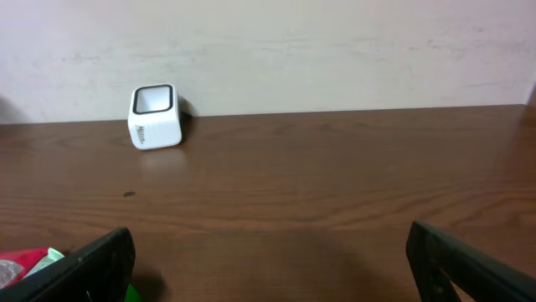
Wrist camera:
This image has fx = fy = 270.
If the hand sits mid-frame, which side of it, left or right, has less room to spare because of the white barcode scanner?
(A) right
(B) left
B
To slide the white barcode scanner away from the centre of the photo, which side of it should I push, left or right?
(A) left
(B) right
B
